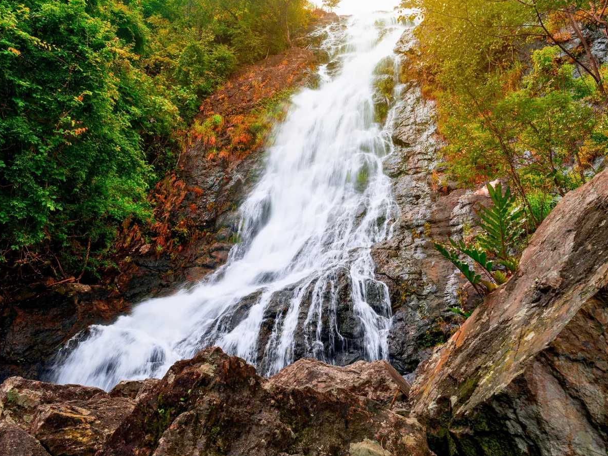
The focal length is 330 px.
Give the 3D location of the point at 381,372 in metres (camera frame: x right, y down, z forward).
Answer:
(0.81, 1.49, 3.46)

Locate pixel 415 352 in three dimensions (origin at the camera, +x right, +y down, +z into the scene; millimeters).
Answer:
(2062, 2306, 6174)

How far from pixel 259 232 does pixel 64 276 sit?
5.83 metres

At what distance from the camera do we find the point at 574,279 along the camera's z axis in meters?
2.16

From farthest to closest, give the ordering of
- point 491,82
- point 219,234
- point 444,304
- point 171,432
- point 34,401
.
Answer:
point 219,234
point 444,304
point 491,82
point 34,401
point 171,432

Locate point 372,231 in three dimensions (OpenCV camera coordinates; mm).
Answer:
(1962, 100, 9539)

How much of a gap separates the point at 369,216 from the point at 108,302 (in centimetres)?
795

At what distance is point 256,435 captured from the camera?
2.02 m

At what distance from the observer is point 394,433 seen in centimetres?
212

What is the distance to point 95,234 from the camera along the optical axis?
32.9 feet

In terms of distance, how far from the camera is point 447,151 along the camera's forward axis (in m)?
6.42

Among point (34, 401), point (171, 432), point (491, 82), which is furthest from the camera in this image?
point (491, 82)

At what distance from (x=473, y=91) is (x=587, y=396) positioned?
5394mm

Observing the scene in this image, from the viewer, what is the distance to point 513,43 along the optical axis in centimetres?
1035

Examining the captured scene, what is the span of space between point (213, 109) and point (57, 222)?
10.00 meters

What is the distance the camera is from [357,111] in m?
14.9

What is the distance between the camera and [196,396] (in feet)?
6.84

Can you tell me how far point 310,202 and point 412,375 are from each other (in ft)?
23.8

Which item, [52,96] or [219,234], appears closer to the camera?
[52,96]

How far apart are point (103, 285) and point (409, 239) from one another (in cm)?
886

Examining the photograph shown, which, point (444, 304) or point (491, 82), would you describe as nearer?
point (491, 82)

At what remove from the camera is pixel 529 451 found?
69.0 inches

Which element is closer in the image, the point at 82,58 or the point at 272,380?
the point at 272,380
